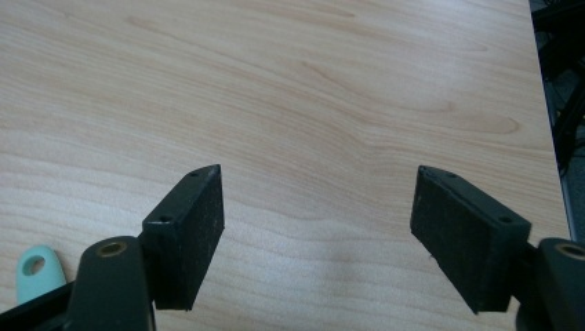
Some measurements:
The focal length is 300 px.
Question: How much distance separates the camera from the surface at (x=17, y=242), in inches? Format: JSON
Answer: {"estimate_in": 5.0}

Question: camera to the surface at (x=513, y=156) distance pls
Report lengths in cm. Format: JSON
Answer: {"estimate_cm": 17.3}

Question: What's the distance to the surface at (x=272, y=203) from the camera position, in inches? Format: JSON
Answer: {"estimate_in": 5.8}

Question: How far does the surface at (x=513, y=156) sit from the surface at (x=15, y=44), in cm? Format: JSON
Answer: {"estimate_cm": 29.7}

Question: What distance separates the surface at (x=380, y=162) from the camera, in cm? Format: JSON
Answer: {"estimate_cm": 16.2}

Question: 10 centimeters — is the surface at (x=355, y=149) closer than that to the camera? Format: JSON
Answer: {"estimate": false}

